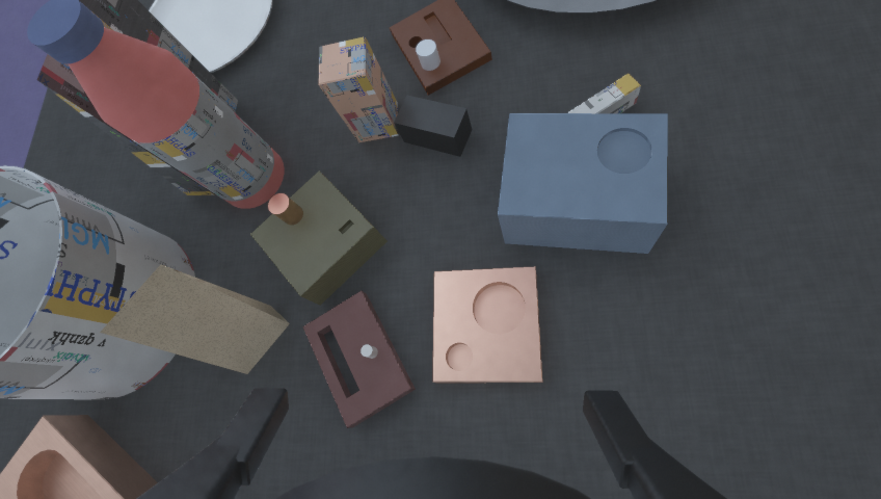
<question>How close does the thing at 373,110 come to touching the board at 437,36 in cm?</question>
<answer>2.4 cm.</answer>
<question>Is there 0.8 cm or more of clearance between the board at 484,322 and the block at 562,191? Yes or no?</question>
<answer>Yes.</answer>
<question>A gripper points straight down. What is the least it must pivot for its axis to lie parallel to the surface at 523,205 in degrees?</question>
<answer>90 degrees.</answer>
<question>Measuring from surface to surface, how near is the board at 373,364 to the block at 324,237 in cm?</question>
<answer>1.1 cm.</answer>
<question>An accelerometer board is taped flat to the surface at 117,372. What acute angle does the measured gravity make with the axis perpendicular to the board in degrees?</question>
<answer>89 degrees.</answer>
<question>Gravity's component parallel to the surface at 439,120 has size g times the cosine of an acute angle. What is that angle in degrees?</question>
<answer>90 degrees.</answer>
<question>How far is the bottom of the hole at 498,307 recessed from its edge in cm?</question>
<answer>0.8 cm.</answer>
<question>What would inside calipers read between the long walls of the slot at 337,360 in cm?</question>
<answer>1.0 cm.</answer>
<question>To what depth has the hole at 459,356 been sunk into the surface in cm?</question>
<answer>0.7 cm.</answer>
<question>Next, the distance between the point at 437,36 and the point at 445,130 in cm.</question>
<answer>10.4 cm.</answer>
